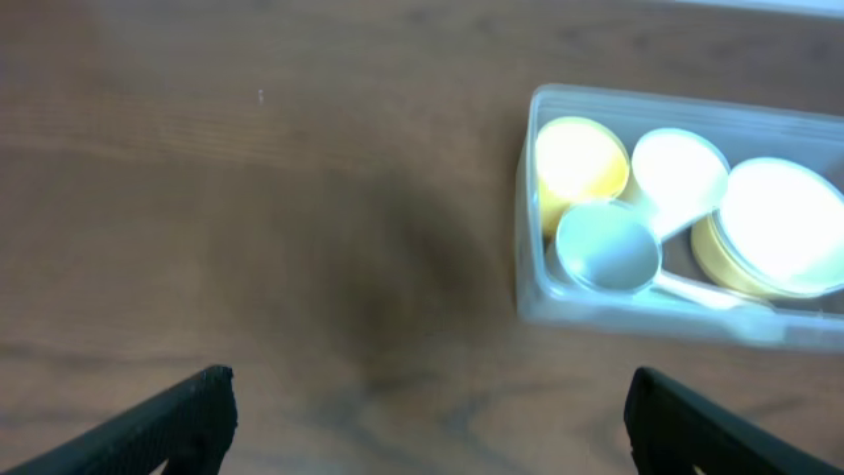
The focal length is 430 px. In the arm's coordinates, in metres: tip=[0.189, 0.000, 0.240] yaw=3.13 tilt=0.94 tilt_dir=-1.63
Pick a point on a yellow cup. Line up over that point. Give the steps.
Yellow cup: at (578, 151)
Where the gripper would land: (397, 441)
Gap right in the picture ≈ 0.140 m
Gap up in the picture ≈ 0.218 m
Picture right, in the arm's axes = (cos(yaw), sin(yaw)) = (cos(3.13), sin(3.13)) = (-1.000, 0.012)
Picture up, in the arm's axes = (-sin(yaw), cos(yaw)) = (-0.012, -1.000)
Move = gap right · picture right + gap up · picture up = 0.140 · (-1.000, 0.012) + 0.218 · (-0.012, -1.000) = (-0.143, -0.216) m
Target = tip + move = (0.189, 0.000) + (-0.143, -0.216) = (0.046, -0.216) m
Length of the move = √((-0.143)² + (-0.216)²) = 0.259 m
Lined up before moving (within 0.02 m)? 0.259 ≥ 0.02, so no
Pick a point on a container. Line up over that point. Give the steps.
Container: at (752, 132)
Where the gripper would land: (397, 441)
Gap right in the picture ≈ 0.300 m
Gap up in the picture ≈ 0.244 m
Picture right, in the arm's axes = (cos(yaw), sin(yaw)) = (cos(3.13), sin(3.13)) = (-1.000, 0.012)
Picture up, in the arm's axes = (-sin(yaw), cos(yaw)) = (-0.012, -1.000)
Move = gap right · picture right + gap up · picture up = 0.300 · (-1.000, 0.012) + 0.244 · (-0.012, -1.000) = (-0.303, -0.240) m
Target = tip + move = (0.189, 0.000) + (-0.303, -0.240) = (-0.114, -0.240) m
Length of the move = √((-0.303)² + (-0.240)²) = 0.387 m
Lined up before moving (within 0.02 m)? 0.387 ≥ 0.02, so no
